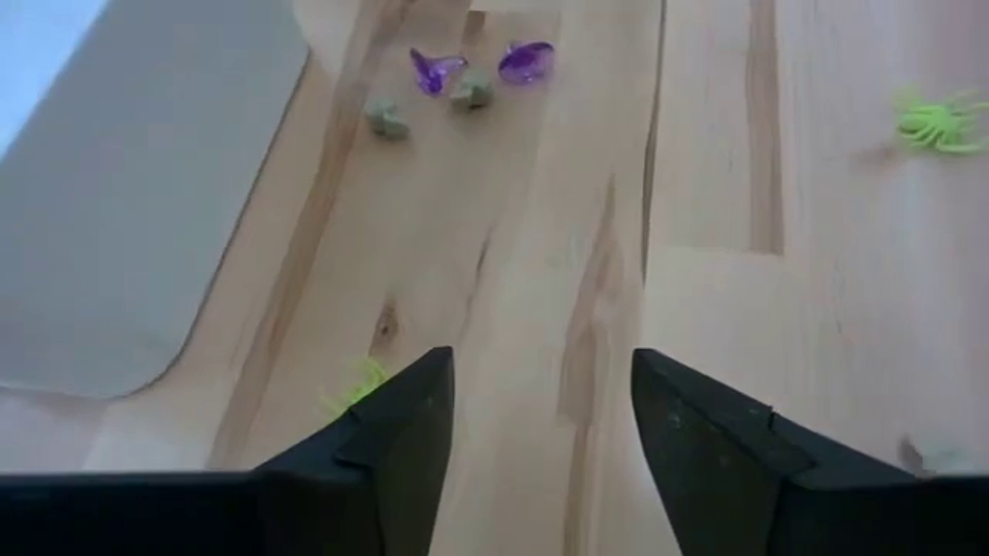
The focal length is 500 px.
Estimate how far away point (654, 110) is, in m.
0.193
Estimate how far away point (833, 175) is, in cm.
17.2
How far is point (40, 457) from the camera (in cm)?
16.8
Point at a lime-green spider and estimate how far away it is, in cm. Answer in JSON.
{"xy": [935, 125], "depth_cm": 17.2}
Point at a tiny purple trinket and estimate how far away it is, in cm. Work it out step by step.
Pixel: (527, 62)
Edge pixels: (501, 63), (552, 63)
Apparent size = 552 - 501 = 51 px
True size ≈ 2.1 cm
Distance from the camera = focal length · true size / apparent size = 500 · 2.1 / 51 = 20.6 cm
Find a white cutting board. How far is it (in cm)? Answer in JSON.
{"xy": [149, 82], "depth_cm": 14.6}
